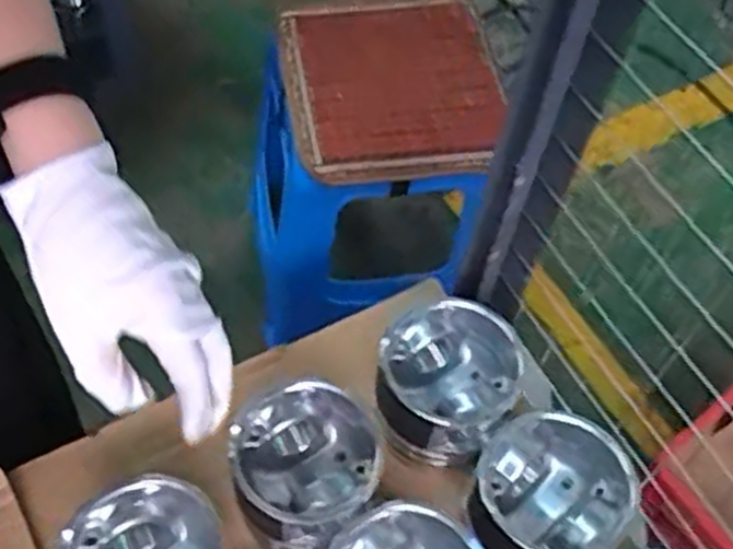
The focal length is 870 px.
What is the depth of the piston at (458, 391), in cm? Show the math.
Edge pixels: (447, 297), (447, 466)
Real span: about 13.7 cm
Span in the image = 466 - 297 = 169 px
Distance = focal length * real span / span in the image = 870 * 13.7 / 169 = 70.5 cm
